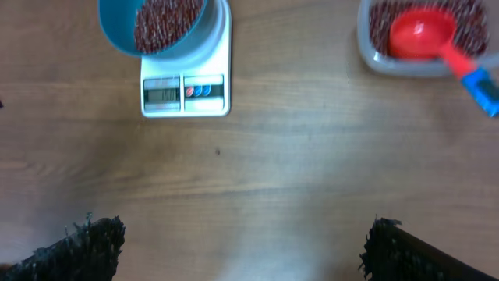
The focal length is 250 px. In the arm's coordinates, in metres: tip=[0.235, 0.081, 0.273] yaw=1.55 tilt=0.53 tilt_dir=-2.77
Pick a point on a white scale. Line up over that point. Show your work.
White scale: at (184, 76)
Where the gripper would land: (290, 175)
Error right in the image ~ -0.166 m
Error up in the image ~ 0.153 m
Image right, in the arm's axes = (cos(yaw), sin(yaw)) = (cos(1.55), sin(1.55)) = (0.021, 1.000)
Image up, in the arm's axes = (-sin(yaw), cos(yaw)) = (-1.000, 0.021)
Move = error right * image right + error up * image up = -0.166 * (0.021, 1.000) + 0.153 * (-1.000, 0.021) = (-0.156, -0.163) m
New position = tip + move = (0.235, 0.081) + (-0.156, -0.163) = (0.079, -0.082) m
Length of the move = sqrt((-0.156)**2 + (-0.163)**2) = 0.226 m
Already lined up (within 0.02 m)? 0.226 >= 0.02, so no
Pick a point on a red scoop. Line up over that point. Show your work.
Red scoop: at (425, 26)
Where the gripper would land: (290, 175)
Error right in the image ~ 0.164 m
Error up in the image ~ 0.186 m
Image right, in the arm's axes = (cos(yaw), sin(yaw)) = (cos(1.55), sin(1.55)) = (0.021, 1.000)
Image up, in the arm's axes = (-sin(yaw), cos(yaw)) = (-1.000, 0.021)
Move = error right * image right + error up * image up = 0.164 * (0.021, 1.000) + 0.186 * (-1.000, 0.021) = (-0.183, 0.168) m
New position = tip + move = (0.235, 0.081) + (-0.183, 0.168) = (0.052, 0.249) m
Length of the move = sqrt((-0.183)**2 + 0.168**2) = 0.248 m
Already lined up (within 0.02 m)? 0.248 >= 0.02, so no
